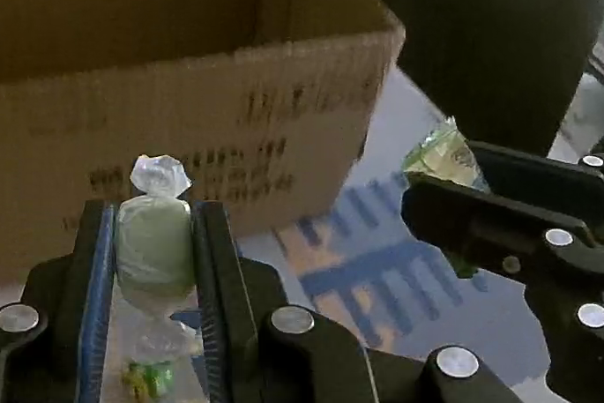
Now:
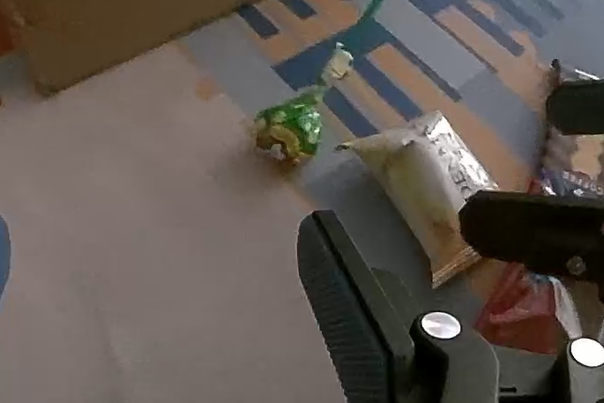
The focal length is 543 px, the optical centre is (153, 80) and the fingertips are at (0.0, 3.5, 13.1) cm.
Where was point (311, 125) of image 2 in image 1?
[162, 383]
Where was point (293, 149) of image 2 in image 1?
[143, 394]
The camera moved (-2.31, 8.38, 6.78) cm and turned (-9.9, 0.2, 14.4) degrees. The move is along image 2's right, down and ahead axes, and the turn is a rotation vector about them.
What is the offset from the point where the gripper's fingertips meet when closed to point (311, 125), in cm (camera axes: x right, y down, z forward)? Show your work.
In image 1: (162, 383)
Lens distortion: too large to triangulate
Depth ≈ 19.1 cm
Right of the camera ≈ 5.8 cm
Down from the camera ≈ 1.6 cm
Offset = (right, down, depth) − fingertips = (5.8, 1.6, 19.1) − (0.0, 3.5, 13.1) = (5.8, -1.9, 6.0) cm
If I closed now, would that point be between the fingertips? no
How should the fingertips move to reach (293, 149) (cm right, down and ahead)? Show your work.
In image 1: (143, 394)
Lens distortion: too large to triangulate
Depth ≈ 19.0 cm
Right of the camera = (x − centre x) × depth ÷ focal length = (293 − 153) × 19.0 ÷ 543 = 4.9 cm
Down from the camera = (y − centre y) × depth ÷ focal length = (149 − 80) × 19.0 ÷ 543 = 2.4 cm
Offset = (right, down, depth) − fingertips = (4.9, 2.4, 19.0) − (0.0, 3.5, 13.1) = (4.9, -1.1, 5.9) cm
If I closed now, would that point be between the fingertips? no
